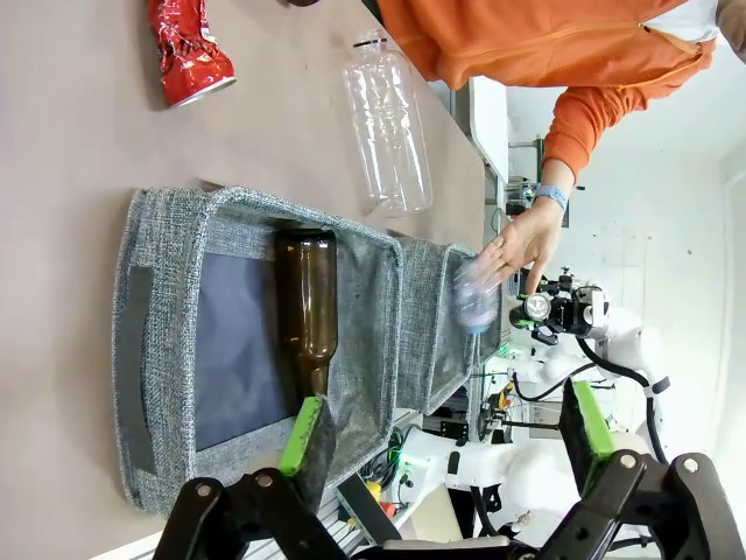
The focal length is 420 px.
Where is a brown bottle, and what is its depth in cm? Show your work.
Pixel: (304, 251)
Edge pixels: (279, 313), (336, 312)
Size in pixels = √((336 − 279)² + (313 − 312)²) = 57 px
Actual size ≈ 5.3 cm
Distance = focal length × actual size / size in pixels = 420 × 5.3 / 57 = 39.1 cm
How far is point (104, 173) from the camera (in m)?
0.224
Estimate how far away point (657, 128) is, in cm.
259.9
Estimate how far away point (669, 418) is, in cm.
74.5
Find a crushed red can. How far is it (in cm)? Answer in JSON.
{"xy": [195, 69], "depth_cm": 23.4}
